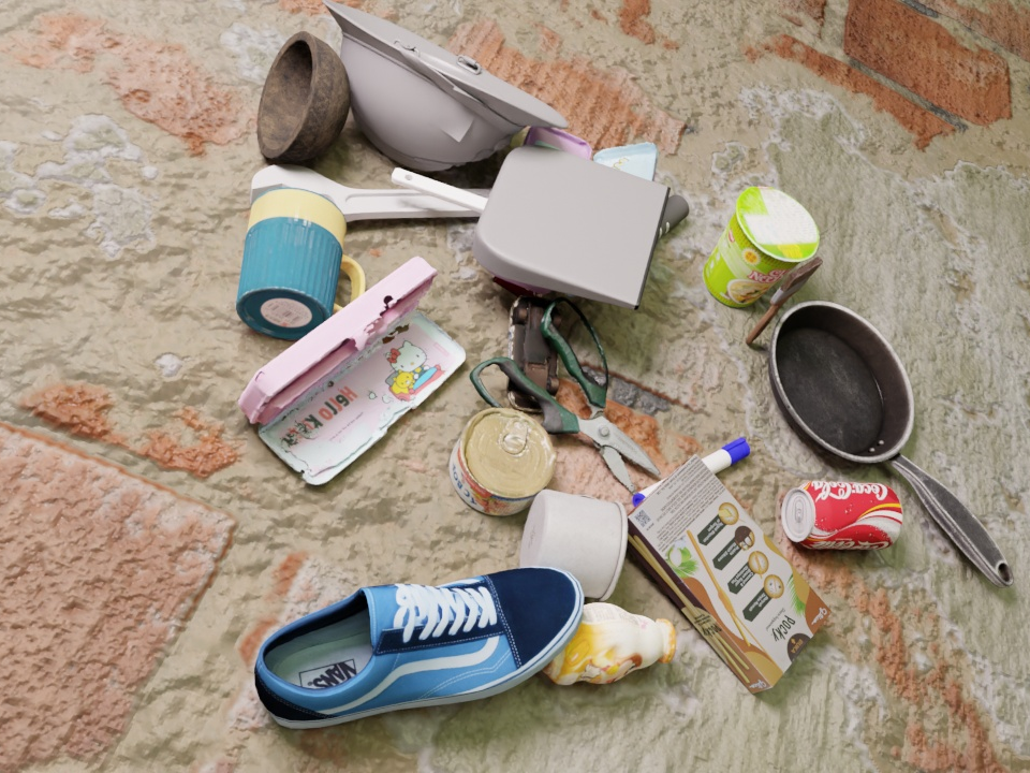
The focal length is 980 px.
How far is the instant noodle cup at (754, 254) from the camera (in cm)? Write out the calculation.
Edges: (785, 193), (729, 306)
Actual span across the view ≈ 13.7 cm
Span in pixels = √((785 − 729)² + (306 − 193)²) = 126 px
Depth = focal length × actual span / span in pixels = 980 × 13.7 / 126 = 106.6 cm
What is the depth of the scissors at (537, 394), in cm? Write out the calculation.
Edges: (513, 357), (633, 493)
Actual span across the view ≈ 16.8 cm
Span in pixels = √((633 − 513)² + (493 − 357)²) = 181 px
Depth = focal length × actual span / span in pixels = 980 × 16.8 / 181 = 91.0 cm
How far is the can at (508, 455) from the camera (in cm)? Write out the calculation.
Edges: (502, 407), (502, 516)
Actual span across the view ≈ 9.4 cm
Span in pixels = 516 − 407 = 109 px
Depth = focal length × actual span / span in pixels = 980 × 9.4 / 109 = 84.5 cm
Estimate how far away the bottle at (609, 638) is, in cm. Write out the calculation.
Edges: (554, 658), (675, 652)
Actual span across the view ≈ 9.7 cm
Span in pixels = √((675 − 554)² + (658 − 652)²) = 121 px
Depth = focal length × actual span / span in pixels = 980 × 9.7 / 121 = 78.6 cm
